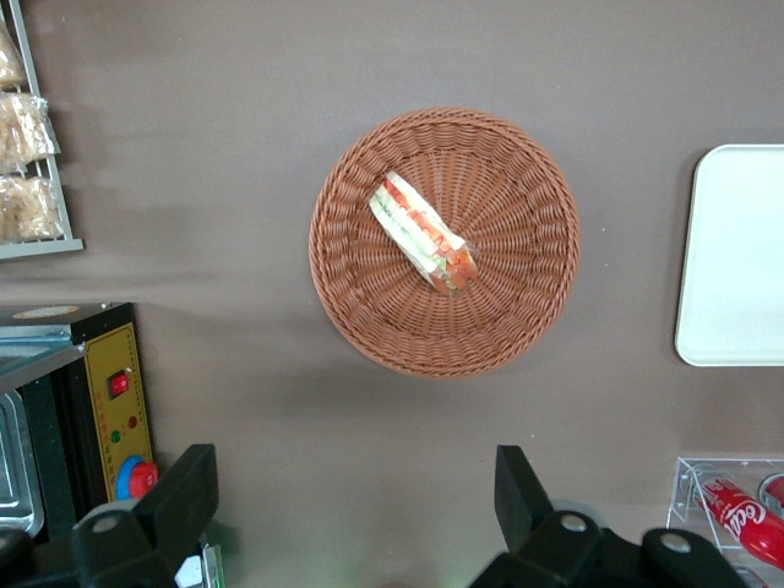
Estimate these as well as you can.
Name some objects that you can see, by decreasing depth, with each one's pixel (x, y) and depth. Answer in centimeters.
1. clear plastic bin: [684, 512]; 63.3 cm
2. white tray: [731, 306]; 57.9 cm
3. brown wicker basket: [490, 181]; 54.3 cm
4. red soda bottle: [760, 531]; 53.0 cm
5. wrapped bread: [28, 207]; 51.8 cm
6. black yellow toaster oven: [75, 434]; 47.1 cm
7. wrapped sandwich: [445, 259]; 44.1 cm

